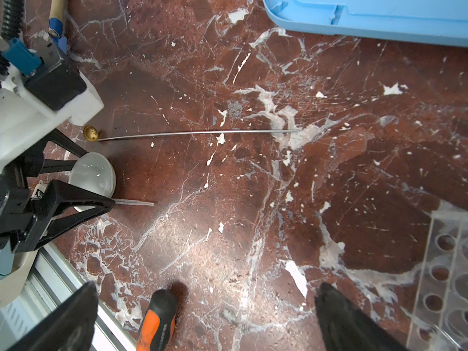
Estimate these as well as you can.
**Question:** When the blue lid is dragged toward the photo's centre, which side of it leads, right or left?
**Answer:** left

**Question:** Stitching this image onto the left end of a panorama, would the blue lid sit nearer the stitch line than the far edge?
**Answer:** yes

